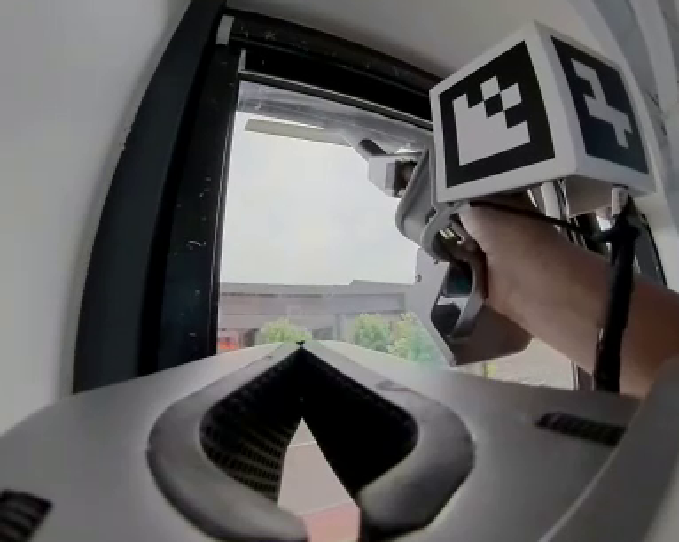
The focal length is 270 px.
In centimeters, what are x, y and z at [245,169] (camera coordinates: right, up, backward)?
(-12.0, 13.0, -31.1)

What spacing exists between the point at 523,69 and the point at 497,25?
49.6 centimetres

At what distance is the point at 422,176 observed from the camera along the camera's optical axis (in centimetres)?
13.6

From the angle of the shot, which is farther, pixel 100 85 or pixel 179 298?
pixel 179 298

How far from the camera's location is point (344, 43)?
1.169 feet

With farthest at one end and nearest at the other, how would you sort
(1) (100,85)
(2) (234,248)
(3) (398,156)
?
(2) (234,248)
(3) (398,156)
(1) (100,85)

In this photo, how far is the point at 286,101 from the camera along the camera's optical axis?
35.9 centimetres

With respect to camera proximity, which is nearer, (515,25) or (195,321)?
(195,321)

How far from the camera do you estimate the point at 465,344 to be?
0.532 ft

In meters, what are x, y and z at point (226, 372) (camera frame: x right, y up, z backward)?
(-0.036, -0.035, -0.083)

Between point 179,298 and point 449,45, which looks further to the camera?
point 449,45

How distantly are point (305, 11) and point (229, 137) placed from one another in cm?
30.3

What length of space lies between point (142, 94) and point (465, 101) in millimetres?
227

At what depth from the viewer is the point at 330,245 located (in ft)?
1.173

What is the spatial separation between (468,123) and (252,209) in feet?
0.864

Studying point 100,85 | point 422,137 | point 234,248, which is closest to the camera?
point 100,85

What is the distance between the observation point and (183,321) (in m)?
0.161

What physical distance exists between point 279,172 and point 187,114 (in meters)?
0.171

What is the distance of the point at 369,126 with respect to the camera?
43.2 cm

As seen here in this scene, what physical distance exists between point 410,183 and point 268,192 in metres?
0.231

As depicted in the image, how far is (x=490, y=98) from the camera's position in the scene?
95mm

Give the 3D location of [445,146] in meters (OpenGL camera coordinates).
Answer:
(0.053, 0.058, -0.118)

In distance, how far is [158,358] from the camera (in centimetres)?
14.8
